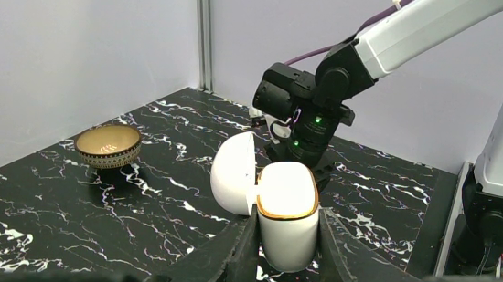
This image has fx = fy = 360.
How wide is the gold bowl at (106, 147), for grasping purposes?
About 10.7 centimetres.

Tell me the distance from the viewpoint to the glossy white hinged charging case at (285, 197).
About 12.8 centimetres.

Please determine how far apart the glossy white hinged charging case at (285, 197) and the gold bowl at (106, 147) are.
About 63.8 centimetres.

